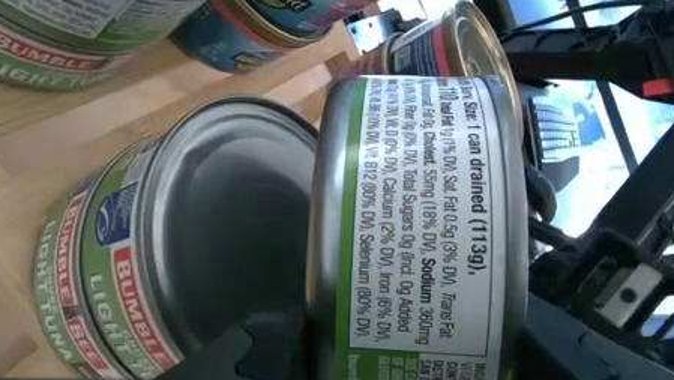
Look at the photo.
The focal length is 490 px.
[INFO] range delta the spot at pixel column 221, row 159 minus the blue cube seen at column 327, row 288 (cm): no blue cube in this image
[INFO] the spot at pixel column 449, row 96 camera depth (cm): 8.9
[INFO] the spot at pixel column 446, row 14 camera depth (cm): 25.7
